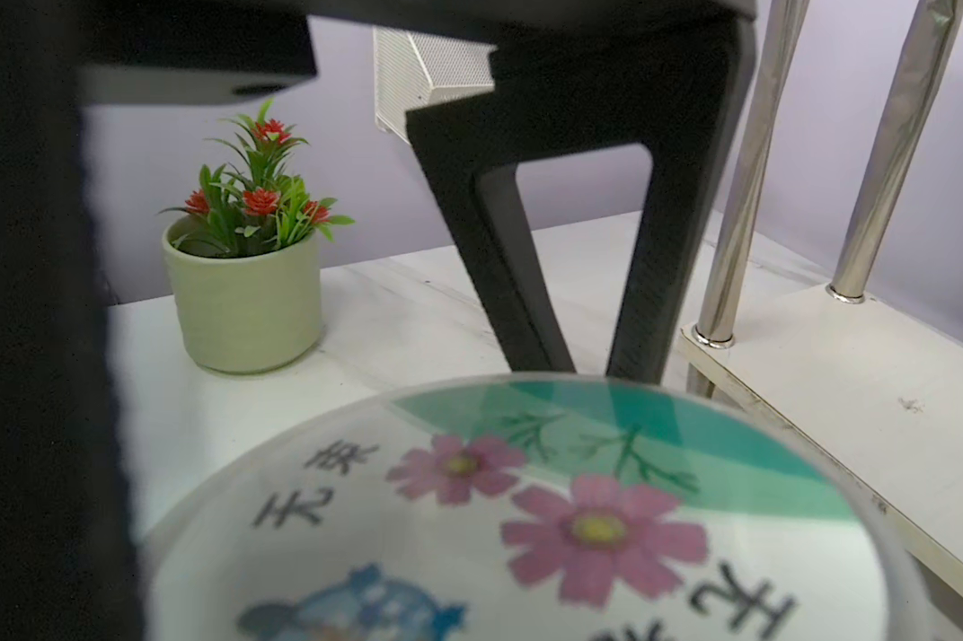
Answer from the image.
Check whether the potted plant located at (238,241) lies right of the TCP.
No

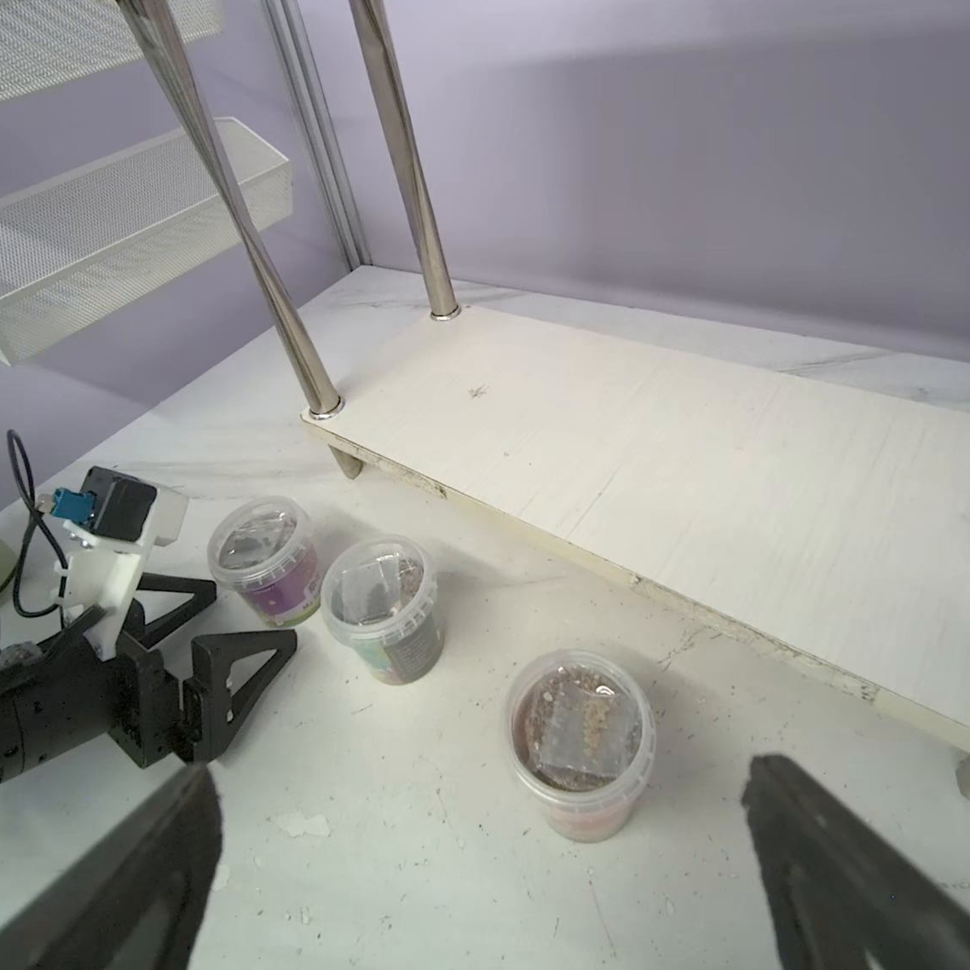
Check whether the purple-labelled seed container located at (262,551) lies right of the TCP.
No

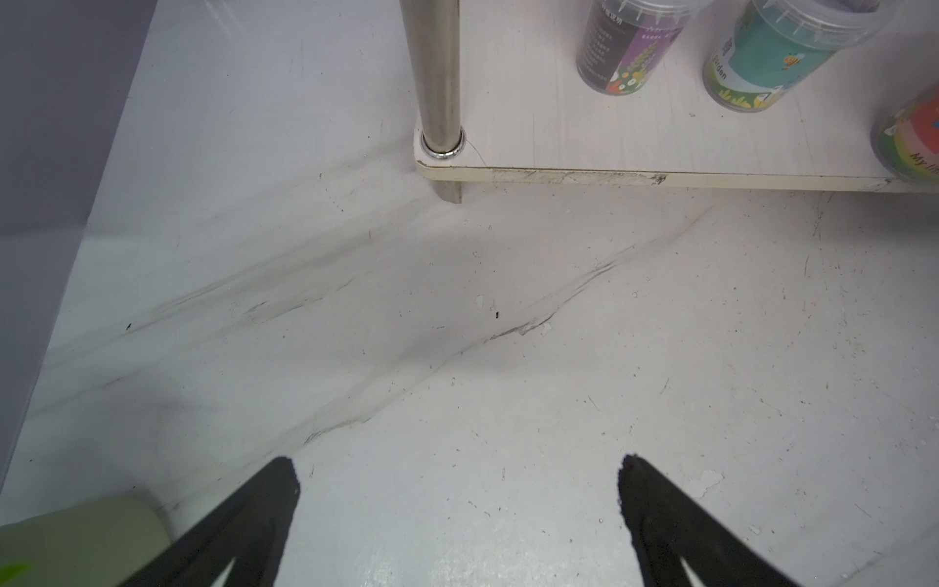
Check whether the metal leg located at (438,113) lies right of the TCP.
No

